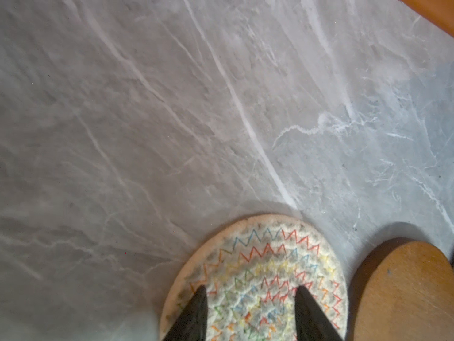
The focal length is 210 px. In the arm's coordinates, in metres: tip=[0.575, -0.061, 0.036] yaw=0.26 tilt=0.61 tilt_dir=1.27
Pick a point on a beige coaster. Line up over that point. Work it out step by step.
Beige coaster: pixel (252, 255)
Going straight down, the gripper lands at: (242, 289)
Offset right in the image ≈ 0.005 m
Offset up in the image ≈ 0.016 m
Image right, in the arm's axes = (cos(yaw), sin(yaw)) = (cos(0.26), sin(0.26)) = (0.966, 0.257)
Image up, in the arm's axes = (-sin(yaw), cos(yaw)) = (-0.257, 0.966)
Move = offset right × image right + offset up × image up = 0.005 × (0.966, 0.257) + 0.016 × (-0.257, 0.966) = (0.001, 0.017) m
Goal = tip + move = (0.575, -0.061) + (0.001, 0.017) = (0.576, -0.044) m
Distance to move = √(0.001² + 0.017²) = 0.017 m
Lined up before the move (within 0.02 m)? 0.017 < 0.02, so yes
